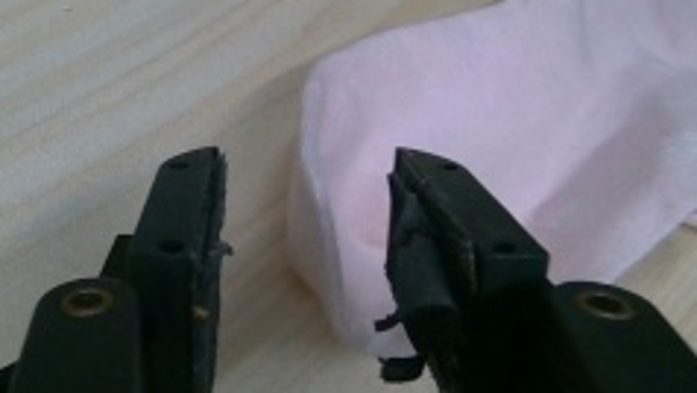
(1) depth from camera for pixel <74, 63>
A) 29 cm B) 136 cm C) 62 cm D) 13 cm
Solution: D) 13 cm
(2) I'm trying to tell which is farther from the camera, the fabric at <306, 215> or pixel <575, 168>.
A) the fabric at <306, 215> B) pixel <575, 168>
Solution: B) pixel <575, 168>
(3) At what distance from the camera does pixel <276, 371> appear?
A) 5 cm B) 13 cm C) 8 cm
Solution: B) 13 cm
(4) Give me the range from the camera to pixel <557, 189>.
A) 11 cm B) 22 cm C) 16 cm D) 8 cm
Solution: C) 16 cm
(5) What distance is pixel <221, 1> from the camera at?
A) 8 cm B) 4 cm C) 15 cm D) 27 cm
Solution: C) 15 cm
